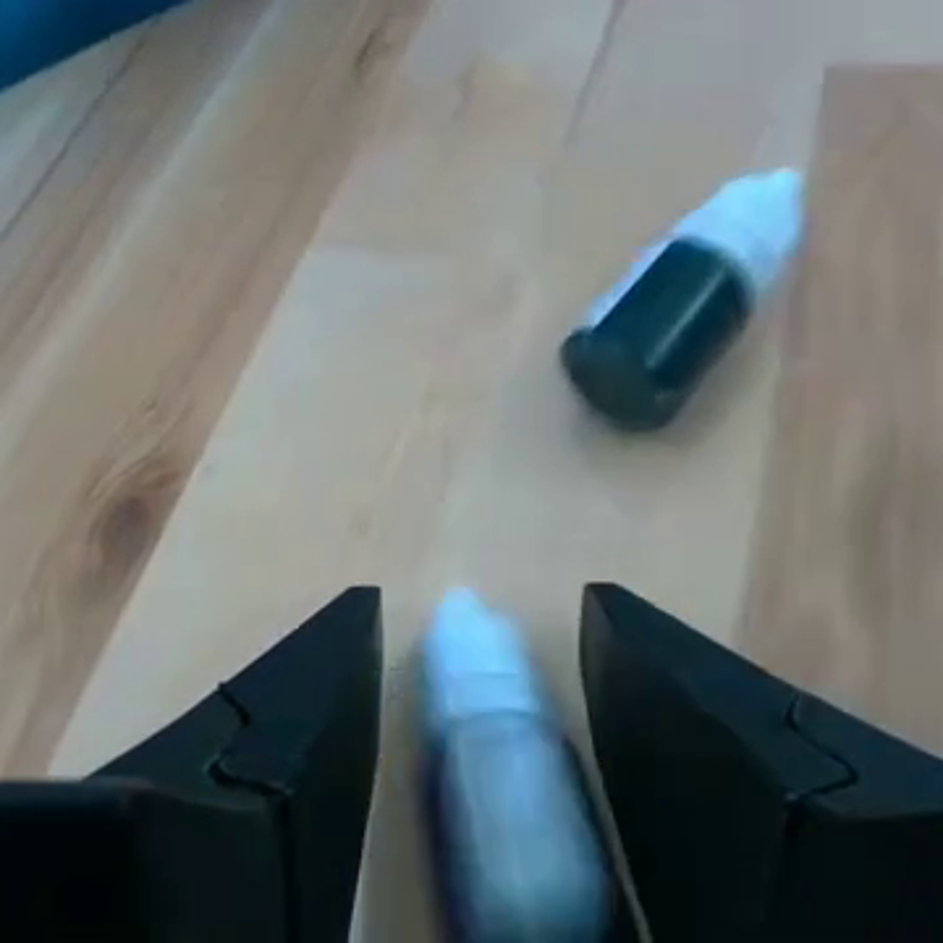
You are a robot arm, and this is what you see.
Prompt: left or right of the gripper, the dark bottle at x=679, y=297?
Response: That's right.

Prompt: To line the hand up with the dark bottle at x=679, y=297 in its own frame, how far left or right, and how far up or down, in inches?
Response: Go 1.1 in right and 1.5 in up.

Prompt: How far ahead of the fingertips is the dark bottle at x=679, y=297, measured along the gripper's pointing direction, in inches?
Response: Around 1.0 in to go.

